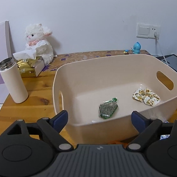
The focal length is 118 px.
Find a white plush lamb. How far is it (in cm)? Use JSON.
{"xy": [39, 43], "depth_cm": 50.0}
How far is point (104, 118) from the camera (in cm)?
29.5
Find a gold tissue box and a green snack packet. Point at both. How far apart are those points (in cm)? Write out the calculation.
Gold tissue box: at (27, 68), depth ≈ 45.7 cm
Green snack packet: at (108, 109), depth ≈ 30.0 cm
Gap across the image ≈ 36.9 cm
Depth gap = 45.7 − 30.0 = 15.7 cm
Total distance = √(gap across the image² + depth gap²) = √(36.9² + 15.7²) = 40.1 cm
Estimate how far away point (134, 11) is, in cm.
57.5
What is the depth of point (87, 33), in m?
0.629
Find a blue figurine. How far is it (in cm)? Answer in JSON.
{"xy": [136, 48], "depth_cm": 64.0}
